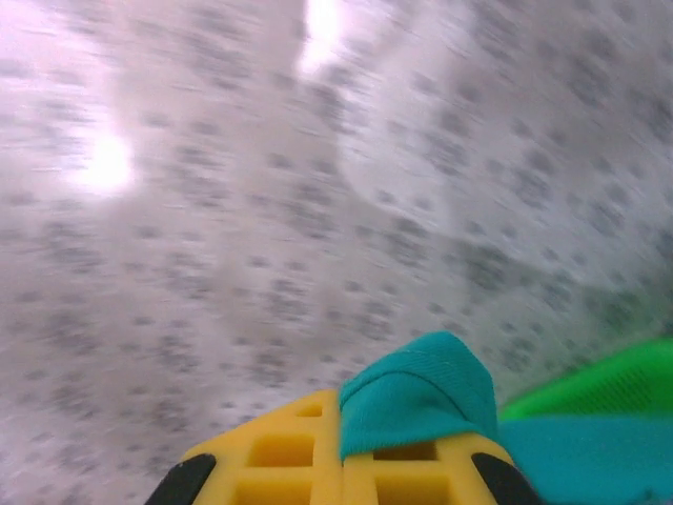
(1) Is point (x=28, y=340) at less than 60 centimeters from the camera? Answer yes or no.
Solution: yes
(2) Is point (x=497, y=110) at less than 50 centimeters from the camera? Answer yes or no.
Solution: yes
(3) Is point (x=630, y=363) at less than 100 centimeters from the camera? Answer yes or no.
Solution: yes
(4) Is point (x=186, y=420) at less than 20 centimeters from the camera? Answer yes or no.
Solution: no
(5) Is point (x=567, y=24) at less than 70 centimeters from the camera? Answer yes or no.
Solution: yes
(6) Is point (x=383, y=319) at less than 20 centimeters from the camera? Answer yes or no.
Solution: no
